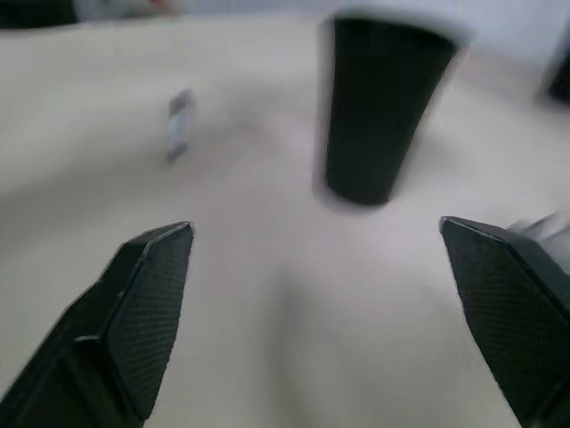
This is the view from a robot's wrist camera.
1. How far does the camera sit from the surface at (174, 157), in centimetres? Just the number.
29.4
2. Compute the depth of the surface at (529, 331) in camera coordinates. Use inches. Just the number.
2.5
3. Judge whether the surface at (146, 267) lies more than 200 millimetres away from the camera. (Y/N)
N
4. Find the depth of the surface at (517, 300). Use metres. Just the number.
0.067
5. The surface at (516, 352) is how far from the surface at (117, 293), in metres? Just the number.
0.075
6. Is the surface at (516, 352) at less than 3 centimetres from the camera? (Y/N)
N
